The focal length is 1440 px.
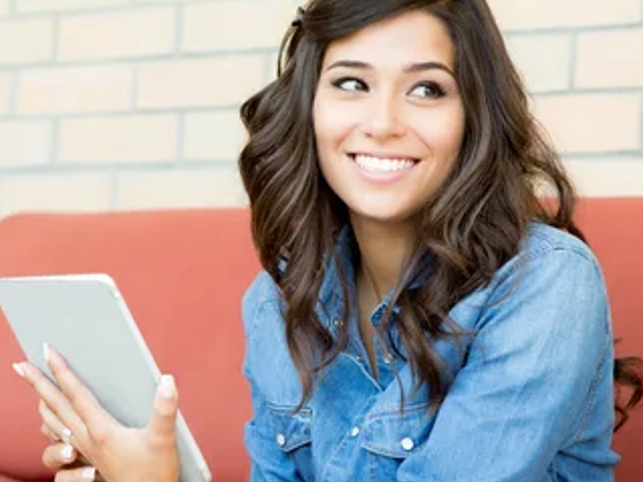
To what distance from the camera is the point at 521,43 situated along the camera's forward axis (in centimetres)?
219

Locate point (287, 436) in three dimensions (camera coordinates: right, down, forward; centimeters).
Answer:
(-4, 22, 165)

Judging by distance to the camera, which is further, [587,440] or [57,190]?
[57,190]

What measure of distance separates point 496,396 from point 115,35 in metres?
1.43

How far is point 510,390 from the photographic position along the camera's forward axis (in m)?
1.37

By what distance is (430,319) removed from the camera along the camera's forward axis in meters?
1.48

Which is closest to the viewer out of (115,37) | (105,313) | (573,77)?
(105,313)

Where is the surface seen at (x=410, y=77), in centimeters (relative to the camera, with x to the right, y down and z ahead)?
(9, -17, 152)

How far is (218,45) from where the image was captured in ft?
8.14

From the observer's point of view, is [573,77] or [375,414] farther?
[573,77]

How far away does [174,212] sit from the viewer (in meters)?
2.15

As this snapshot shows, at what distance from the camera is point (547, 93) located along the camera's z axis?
2175mm

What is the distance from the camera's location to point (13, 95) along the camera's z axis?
269cm

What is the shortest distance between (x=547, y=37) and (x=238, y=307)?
0.63 metres

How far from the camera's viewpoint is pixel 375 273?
1651mm

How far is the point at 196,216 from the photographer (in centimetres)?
212

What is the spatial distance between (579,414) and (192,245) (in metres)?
0.80

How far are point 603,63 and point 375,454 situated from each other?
0.87 meters

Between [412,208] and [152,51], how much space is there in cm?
113

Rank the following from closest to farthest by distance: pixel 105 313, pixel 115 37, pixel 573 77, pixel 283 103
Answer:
pixel 105 313 → pixel 283 103 → pixel 573 77 → pixel 115 37

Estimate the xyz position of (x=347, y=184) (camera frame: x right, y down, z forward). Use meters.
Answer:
(0.03, -0.06, 1.56)

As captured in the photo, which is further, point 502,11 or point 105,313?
point 502,11

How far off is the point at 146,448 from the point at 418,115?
17.6 inches
